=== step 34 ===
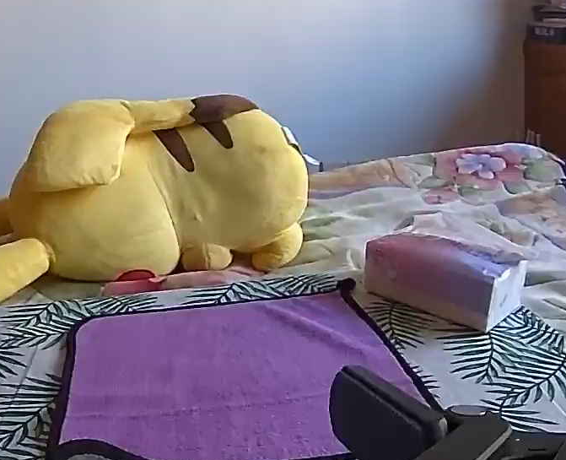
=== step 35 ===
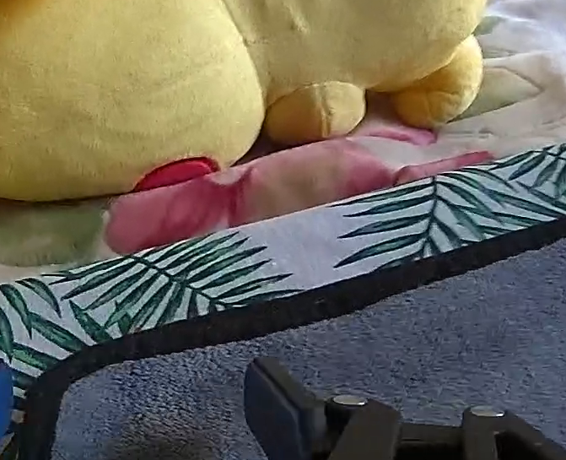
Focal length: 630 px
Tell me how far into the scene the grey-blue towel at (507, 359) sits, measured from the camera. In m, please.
0.18 metres.

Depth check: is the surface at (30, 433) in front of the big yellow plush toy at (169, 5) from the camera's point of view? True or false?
True.

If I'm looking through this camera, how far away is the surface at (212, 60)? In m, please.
0.31 metres.

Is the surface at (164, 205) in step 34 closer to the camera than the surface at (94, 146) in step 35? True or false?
False.

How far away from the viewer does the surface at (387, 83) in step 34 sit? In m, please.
1.86 metres.

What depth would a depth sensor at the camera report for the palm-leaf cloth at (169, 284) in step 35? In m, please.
0.23 metres.

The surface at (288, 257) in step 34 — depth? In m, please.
0.82 metres.

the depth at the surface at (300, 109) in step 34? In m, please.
1.82 metres.

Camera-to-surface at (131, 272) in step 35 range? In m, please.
0.24 metres.

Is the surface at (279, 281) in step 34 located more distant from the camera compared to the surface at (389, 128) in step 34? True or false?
False.

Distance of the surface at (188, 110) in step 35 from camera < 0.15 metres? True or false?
False.

